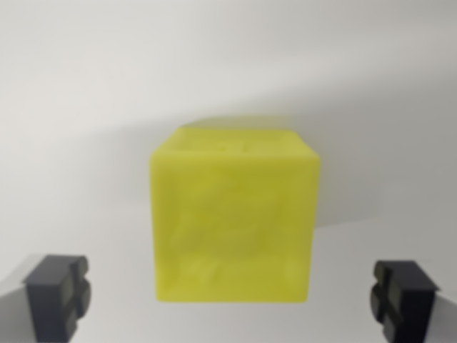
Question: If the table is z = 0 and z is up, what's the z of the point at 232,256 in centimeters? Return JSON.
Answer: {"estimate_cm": 5.1}

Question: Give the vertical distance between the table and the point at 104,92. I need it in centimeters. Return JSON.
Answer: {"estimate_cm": 0.0}

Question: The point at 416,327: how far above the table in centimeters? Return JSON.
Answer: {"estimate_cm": 8.2}

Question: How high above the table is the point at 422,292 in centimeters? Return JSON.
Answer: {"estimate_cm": 8.1}

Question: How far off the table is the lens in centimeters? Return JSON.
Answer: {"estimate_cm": 15.8}

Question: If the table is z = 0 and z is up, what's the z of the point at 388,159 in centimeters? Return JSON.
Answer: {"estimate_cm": 0.0}

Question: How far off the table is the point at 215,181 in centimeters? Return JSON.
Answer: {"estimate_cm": 5.2}

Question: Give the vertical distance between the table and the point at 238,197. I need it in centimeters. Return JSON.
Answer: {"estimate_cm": 5.1}

